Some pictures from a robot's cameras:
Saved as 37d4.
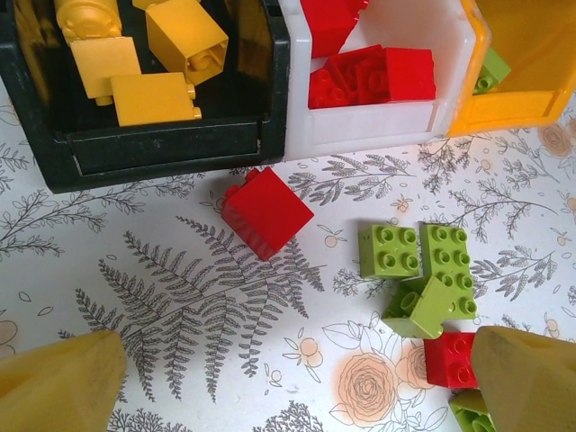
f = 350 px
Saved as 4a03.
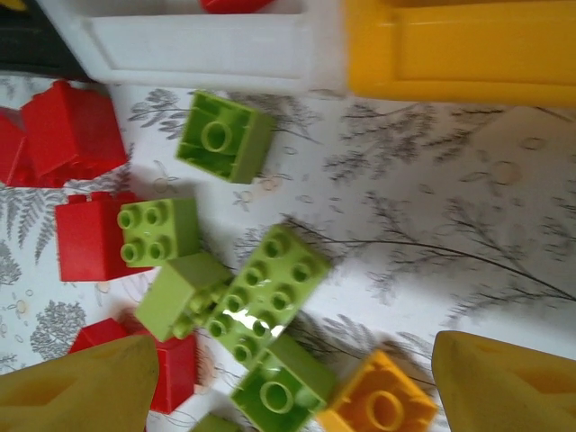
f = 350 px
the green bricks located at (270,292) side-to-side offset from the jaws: 10 millimeters left.
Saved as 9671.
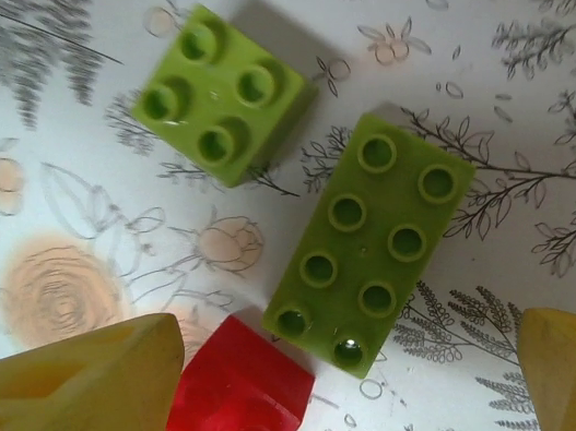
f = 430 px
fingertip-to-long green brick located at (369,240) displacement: 5 millimeters right, 11 millimeters up, 19 millimeters forward.
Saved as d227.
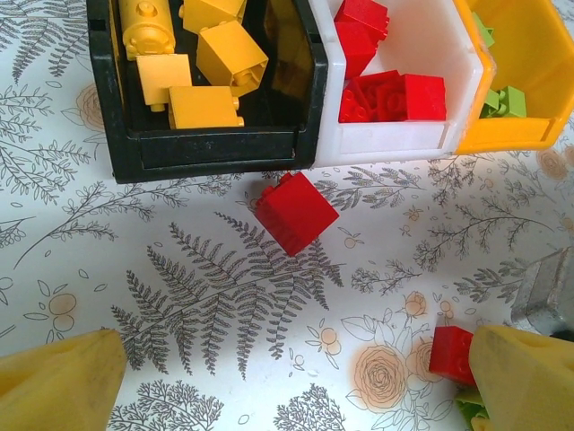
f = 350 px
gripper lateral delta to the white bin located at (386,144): 64 millimeters right.
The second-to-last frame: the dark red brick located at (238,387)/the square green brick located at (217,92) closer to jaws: The dark red brick.
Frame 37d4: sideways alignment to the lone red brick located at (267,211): 15 millimeters left.
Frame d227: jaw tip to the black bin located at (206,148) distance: 138 millimeters.
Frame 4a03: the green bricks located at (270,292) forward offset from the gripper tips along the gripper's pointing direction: 57 millimeters.
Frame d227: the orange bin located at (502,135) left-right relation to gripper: Right.
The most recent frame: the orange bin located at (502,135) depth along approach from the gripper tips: 214 millimeters.
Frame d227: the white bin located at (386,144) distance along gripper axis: 170 millimeters.
